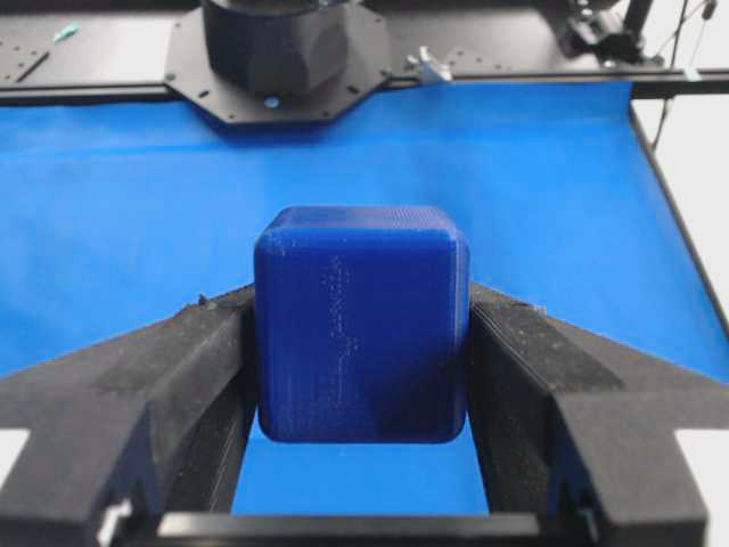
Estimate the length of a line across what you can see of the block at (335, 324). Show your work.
True size ≈ 3.5 cm
Opposite edges: (255, 324), (467, 324)
Size in the image = 467 - 255 = 212 px
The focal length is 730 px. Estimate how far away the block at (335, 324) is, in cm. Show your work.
Depth = focal length * true size / size in the image = 730 * 3.5 / 212 = 12.1 cm
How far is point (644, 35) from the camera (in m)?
0.73
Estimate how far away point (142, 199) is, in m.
0.58
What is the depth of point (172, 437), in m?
0.10
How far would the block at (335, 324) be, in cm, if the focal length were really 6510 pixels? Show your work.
Depth = focal length * true size / size in the image = 6510 * 3.5 / 212 = 107.5 cm
